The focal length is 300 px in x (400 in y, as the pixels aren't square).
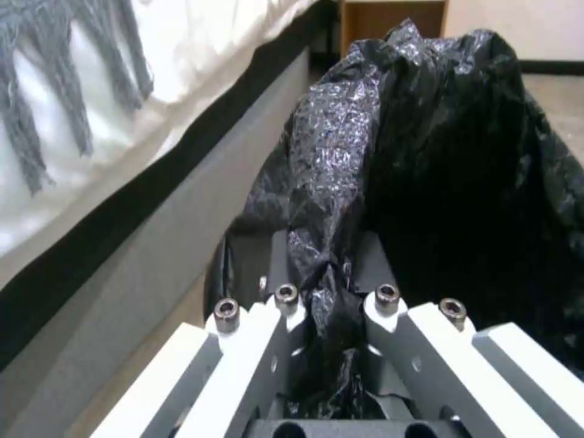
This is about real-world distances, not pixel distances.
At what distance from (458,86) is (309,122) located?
0.09 metres

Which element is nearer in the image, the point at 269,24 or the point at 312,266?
the point at 312,266

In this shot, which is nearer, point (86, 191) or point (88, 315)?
point (86, 191)

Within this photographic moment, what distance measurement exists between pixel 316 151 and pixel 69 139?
277 millimetres

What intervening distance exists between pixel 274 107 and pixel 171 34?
0.45m

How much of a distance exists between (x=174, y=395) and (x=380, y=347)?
0.195ft

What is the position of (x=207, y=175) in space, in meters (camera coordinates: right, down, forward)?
(-0.172, -0.070, 0.603)

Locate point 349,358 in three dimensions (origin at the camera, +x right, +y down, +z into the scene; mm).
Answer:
(18, 34, 98)

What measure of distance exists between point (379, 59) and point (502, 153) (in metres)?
0.09

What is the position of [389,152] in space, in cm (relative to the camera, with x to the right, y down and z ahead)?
(5.0, -2.7, 15.7)

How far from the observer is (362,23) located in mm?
1297

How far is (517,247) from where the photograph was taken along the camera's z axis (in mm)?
188

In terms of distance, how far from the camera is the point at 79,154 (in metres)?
0.29

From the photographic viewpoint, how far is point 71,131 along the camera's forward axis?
285 millimetres

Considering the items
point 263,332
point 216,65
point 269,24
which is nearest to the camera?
point 263,332

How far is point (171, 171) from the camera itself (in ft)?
1.65

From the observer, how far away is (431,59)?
0.485 ft

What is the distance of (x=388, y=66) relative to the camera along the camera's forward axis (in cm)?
13.9

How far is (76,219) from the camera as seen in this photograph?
33.7 cm

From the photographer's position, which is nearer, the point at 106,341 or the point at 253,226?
the point at 253,226

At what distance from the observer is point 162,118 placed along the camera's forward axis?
15.67 inches

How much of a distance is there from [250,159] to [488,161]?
0.61 meters

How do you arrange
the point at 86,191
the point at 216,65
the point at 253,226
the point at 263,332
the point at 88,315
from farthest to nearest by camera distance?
1. the point at 216,65
2. the point at 88,315
3. the point at 86,191
4. the point at 253,226
5. the point at 263,332
